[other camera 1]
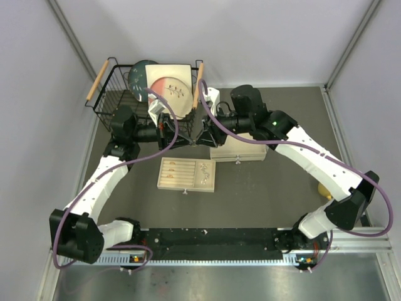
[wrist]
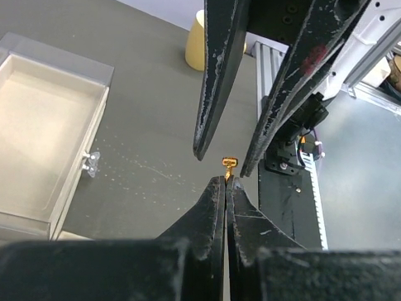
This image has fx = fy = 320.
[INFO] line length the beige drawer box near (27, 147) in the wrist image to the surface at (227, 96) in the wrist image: 0.33 metres
